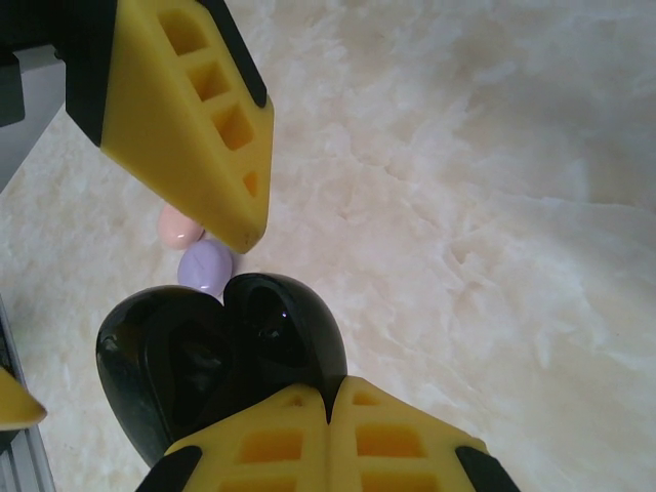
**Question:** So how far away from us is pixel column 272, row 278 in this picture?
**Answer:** It's roughly 0.087 metres from the lens.

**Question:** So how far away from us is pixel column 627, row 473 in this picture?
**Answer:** It's roughly 0.179 metres from the lens.

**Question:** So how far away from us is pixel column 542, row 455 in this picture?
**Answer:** It's roughly 0.195 metres from the lens.

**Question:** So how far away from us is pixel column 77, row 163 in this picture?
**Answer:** It's roughly 0.493 metres from the lens.

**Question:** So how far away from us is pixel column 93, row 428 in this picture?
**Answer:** It's roughly 0.351 metres from the lens.

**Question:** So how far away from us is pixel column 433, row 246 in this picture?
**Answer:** It's roughly 0.250 metres from the lens.

